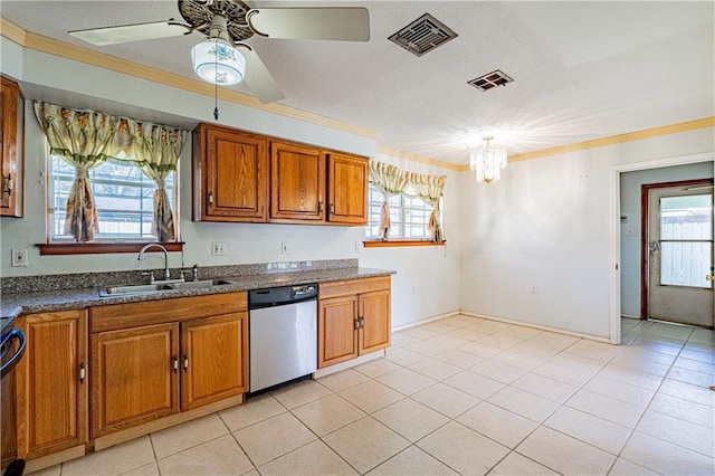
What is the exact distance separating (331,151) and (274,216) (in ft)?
3.12

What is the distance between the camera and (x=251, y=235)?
3.18 metres

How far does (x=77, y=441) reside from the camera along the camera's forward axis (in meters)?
1.92

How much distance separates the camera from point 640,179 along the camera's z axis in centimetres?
516

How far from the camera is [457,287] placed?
5422 millimetres

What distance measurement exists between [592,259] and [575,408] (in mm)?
2258

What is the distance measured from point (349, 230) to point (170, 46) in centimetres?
240

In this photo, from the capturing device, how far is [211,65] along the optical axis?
1.43 metres

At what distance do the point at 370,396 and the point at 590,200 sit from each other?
354 cm

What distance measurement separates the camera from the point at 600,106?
303cm

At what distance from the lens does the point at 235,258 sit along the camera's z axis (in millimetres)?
3066

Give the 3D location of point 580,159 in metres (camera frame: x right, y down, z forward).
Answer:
(2.79, -0.98, 4.18)

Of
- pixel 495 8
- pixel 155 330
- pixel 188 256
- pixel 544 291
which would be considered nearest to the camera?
pixel 495 8

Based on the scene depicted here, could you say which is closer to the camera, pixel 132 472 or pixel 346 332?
pixel 132 472

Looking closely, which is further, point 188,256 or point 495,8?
point 188,256

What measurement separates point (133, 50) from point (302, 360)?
256 cm

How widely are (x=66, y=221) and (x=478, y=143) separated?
4.07m

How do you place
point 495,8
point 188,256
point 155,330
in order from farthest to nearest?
point 188,256 → point 155,330 → point 495,8

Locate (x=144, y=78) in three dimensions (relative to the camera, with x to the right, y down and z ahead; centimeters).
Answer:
(-153, -114, 240)

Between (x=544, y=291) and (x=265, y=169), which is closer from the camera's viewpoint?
(x=265, y=169)

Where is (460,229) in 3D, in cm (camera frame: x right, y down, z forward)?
(168, -14, 542)

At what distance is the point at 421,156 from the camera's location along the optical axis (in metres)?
4.83

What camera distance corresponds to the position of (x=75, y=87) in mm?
2162
